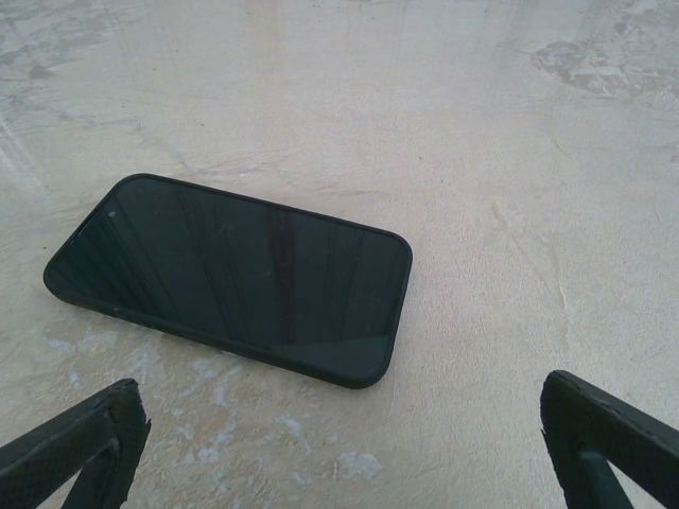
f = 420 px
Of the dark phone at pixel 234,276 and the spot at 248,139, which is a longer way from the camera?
My answer is the spot at 248,139.
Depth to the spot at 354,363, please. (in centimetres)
The camera is 15.6 centimetres from the spot at 354,363.
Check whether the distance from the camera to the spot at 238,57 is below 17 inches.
Yes
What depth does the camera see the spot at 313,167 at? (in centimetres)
Somewhere near 23.4 centimetres.
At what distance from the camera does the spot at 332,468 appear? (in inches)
The spot at 332,468 sits about 5.5 inches away.
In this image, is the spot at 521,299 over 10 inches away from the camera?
No
